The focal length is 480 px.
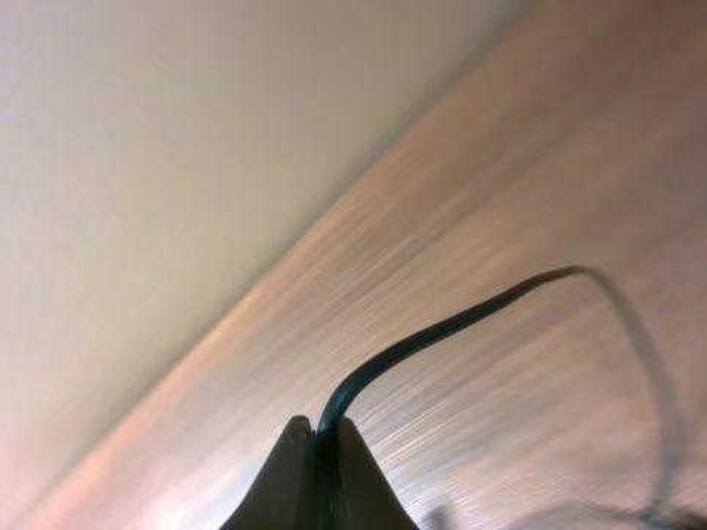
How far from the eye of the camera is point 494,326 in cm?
36.7

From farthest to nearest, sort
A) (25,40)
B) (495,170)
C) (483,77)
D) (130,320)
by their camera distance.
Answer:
(130,320)
(483,77)
(495,170)
(25,40)

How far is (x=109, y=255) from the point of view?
468 millimetres

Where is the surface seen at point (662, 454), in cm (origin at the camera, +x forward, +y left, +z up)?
(28.2, -17.6, -10.8)

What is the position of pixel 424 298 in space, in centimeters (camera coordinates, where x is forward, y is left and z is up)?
(41.2, -6.0, -2.8)

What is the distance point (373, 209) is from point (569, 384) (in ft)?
0.793

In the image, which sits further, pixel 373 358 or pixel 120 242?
pixel 120 242

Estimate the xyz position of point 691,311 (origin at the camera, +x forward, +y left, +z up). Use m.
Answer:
(0.296, -0.202, -0.028)

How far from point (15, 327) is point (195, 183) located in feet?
0.821

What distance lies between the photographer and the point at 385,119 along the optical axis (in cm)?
49.3

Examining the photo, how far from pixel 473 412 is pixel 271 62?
1.073ft

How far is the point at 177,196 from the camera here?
0.455m

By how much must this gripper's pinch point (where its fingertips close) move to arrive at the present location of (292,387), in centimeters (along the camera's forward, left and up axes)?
(37.5, 5.5, -8.7)

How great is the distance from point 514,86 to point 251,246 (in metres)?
0.312

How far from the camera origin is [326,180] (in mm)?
516

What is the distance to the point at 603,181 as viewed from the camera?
0.354 meters

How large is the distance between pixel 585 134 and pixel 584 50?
80mm

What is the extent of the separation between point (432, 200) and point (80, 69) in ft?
1.008

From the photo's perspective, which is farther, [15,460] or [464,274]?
[15,460]

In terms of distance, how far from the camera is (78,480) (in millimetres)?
652

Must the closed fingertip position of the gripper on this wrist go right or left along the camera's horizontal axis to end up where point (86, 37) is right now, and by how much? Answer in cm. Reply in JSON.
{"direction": "left", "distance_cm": 18.9}

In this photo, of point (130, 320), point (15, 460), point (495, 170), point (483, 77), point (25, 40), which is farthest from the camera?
point (15, 460)

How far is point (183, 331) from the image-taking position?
1.919 feet

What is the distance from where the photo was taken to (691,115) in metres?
0.333

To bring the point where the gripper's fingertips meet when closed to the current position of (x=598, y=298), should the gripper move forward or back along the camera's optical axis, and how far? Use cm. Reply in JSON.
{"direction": "forward", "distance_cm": 23.5}

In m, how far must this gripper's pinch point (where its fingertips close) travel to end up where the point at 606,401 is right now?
0.273

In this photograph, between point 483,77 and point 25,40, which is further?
point 483,77
